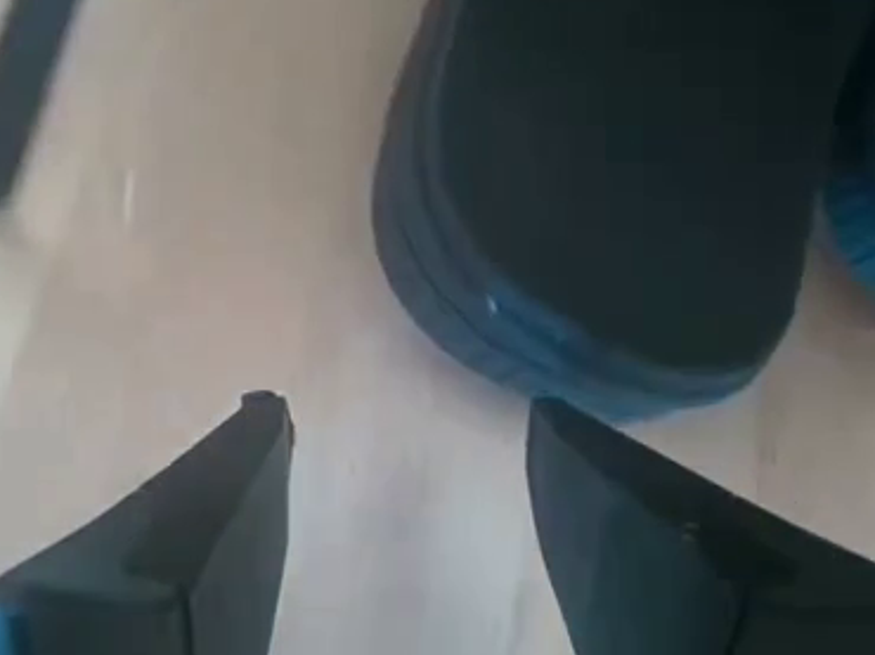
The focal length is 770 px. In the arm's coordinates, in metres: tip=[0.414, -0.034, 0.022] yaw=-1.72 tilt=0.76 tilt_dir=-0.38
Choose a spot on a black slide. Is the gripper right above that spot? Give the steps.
Black slide: pixel (606, 159)
Where the gripper would land: (359, 490)
Gap right in the picture ≈ 0.035 m
Gap up in the picture ≈ 0.052 m
Picture right, in the arm's axes = (cos(yaw), sin(yaw)) = (cos(-1.72), sin(-1.72)) = (-0.149, -0.989)
Picture up, in the arm's axes = (-sin(yaw), cos(yaw)) = (0.989, -0.149)
Move = gap right * picture right + gap up * picture up = 0.035 * (-0.149, -0.989) + 0.052 * (0.989, -0.149) = (0.046, -0.042) m
Goal = tip + move = (0.414, -0.034) + (0.046, -0.042) = (0.460, -0.076) m
Distance to move = sqrt(0.046^2 + (-0.042)^2) = 0.062 m
Lined up (within 0.02 m)? 0.062 >= 0.02, so no
